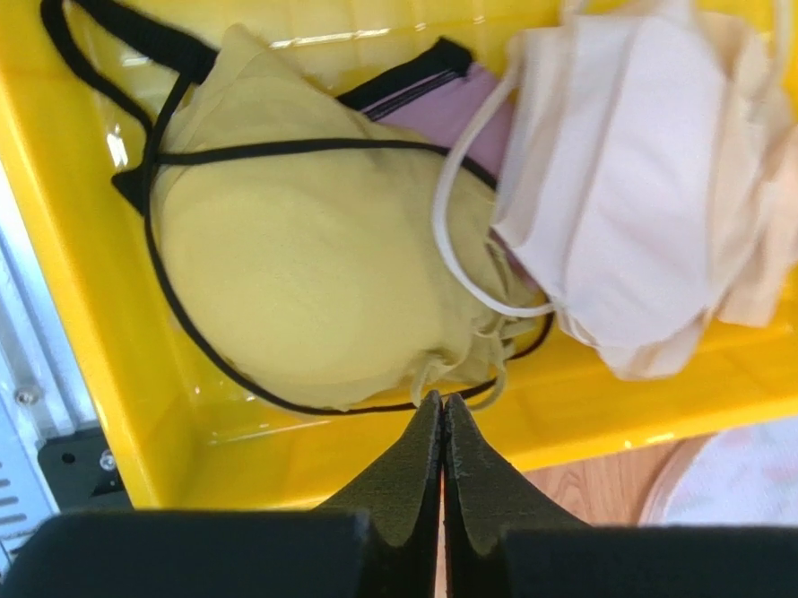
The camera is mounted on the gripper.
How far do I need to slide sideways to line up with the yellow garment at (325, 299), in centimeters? 4.9 cm left
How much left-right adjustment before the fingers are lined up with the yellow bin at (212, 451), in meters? 0.122 m left
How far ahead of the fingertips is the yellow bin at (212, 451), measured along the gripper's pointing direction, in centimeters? roughly 6.3 cm
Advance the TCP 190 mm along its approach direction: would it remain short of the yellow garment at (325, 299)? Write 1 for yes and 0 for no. 0
